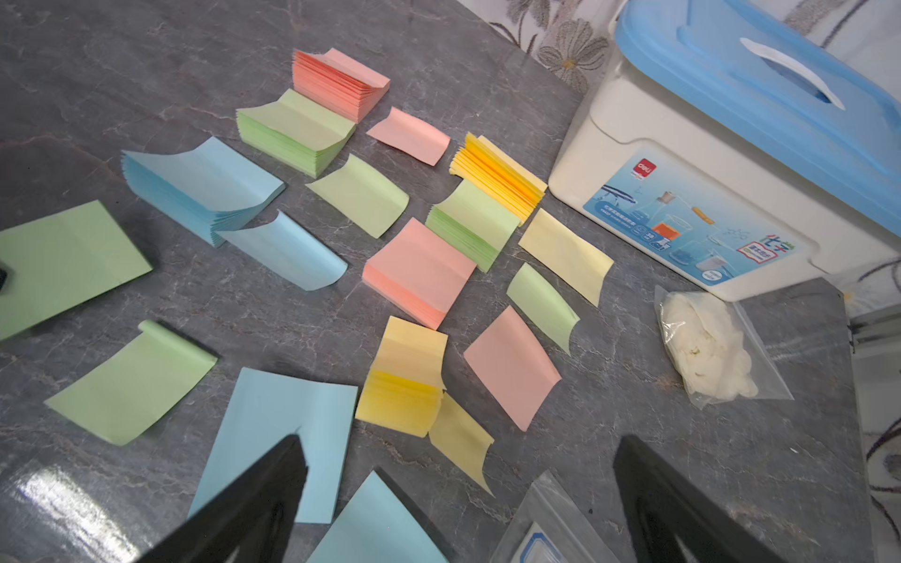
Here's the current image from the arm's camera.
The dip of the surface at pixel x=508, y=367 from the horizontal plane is 3 degrees.
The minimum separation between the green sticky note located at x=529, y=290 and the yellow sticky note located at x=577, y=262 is 0.8 in.
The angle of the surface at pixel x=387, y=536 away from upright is 90 degrees.
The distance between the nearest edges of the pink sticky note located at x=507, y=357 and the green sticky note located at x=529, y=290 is 0.4 in.
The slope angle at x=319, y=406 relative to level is 8 degrees.
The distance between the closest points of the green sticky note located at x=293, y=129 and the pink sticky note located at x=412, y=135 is 0.6 in.
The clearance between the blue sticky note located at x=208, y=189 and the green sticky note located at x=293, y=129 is 0.6 in.
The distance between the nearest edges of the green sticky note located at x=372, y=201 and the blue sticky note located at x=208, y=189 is 0.9 in.
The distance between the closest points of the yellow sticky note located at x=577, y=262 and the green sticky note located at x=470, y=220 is 0.5 in.
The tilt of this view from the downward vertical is 30 degrees.
